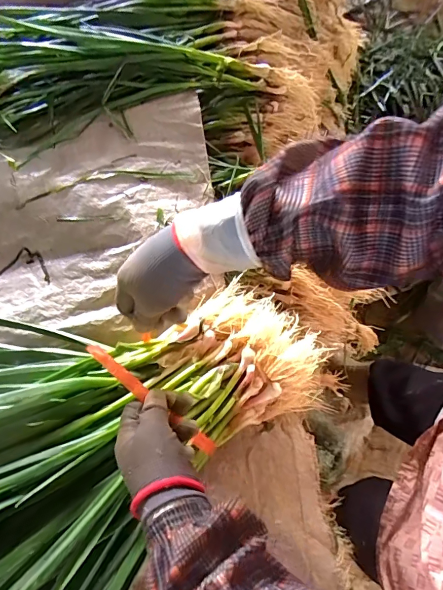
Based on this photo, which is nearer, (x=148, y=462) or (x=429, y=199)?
(x=429, y=199)

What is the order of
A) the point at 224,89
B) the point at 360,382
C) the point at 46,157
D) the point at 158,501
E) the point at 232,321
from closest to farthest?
the point at 158,501 < the point at 232,321 < the point at 46,157 < the point at 224,89 < the point at 360,382

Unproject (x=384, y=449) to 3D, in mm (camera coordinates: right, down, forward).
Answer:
(436, 420, 1110)

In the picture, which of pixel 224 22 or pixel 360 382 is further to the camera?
pixel 360 382

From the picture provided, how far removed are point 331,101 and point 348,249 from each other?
0.65 metres

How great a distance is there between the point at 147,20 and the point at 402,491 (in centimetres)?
87.8

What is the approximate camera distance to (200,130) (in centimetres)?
61.6

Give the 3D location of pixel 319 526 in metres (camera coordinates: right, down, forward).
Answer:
(0.129, 0.311, 0.540)

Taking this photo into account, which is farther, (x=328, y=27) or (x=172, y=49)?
(x=328, y=27)

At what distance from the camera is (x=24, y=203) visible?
1.856 ft

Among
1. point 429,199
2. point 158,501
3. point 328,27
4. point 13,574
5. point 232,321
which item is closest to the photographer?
point 429,199

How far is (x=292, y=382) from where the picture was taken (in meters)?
0.50

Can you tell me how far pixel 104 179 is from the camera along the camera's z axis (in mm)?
579

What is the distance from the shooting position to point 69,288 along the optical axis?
1.811ft

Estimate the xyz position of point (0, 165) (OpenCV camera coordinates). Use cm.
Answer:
(-32.5, -19.0, 57.3)

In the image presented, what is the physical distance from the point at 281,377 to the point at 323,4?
2.406 ft

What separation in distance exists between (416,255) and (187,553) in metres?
0.25

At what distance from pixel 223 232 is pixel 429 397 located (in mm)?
639

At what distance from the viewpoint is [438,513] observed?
21.04 inches

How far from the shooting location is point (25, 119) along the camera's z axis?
592 mm

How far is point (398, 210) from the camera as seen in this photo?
0.920ft

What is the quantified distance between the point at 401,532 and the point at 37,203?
73.1 cm

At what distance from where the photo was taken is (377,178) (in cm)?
28.2
